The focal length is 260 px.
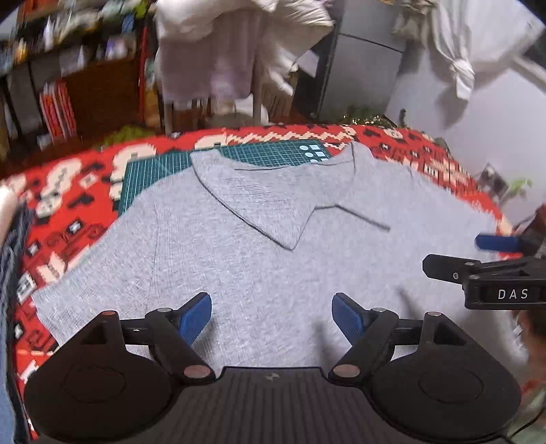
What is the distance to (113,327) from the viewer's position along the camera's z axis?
76 mm

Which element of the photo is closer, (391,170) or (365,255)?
(365,255)

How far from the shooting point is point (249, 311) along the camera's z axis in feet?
0.661

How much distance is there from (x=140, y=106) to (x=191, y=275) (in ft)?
4.753

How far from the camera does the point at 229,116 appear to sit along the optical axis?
1264 millimetres

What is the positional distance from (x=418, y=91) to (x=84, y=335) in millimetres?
1842

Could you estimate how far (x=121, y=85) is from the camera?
108.7 cm

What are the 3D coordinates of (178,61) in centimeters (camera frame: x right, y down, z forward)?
(-28.7, -53.7, 59.7)

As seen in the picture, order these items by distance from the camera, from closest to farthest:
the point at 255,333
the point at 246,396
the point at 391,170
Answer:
the point at 246,396, the point at 255,333, the point at 391,170

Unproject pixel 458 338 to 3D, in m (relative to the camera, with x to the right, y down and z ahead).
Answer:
(0.066, 0.036, 0.067)

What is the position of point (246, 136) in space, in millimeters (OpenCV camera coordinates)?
(-42, -163, 384)

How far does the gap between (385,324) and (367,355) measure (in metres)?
0.023

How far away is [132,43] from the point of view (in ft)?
3.110

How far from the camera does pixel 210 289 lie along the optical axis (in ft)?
0.686

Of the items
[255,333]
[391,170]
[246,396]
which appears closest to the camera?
[246,396]

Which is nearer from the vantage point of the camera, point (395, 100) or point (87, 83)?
point (87, 83)

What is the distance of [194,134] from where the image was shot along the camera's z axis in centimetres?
37.4

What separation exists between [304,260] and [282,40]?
2.526 ft

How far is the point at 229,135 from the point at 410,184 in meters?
0.294

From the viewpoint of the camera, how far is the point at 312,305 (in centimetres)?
21.1

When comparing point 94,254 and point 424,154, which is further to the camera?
point 424,154

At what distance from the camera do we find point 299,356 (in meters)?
0.182

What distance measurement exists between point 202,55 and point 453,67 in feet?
3.945
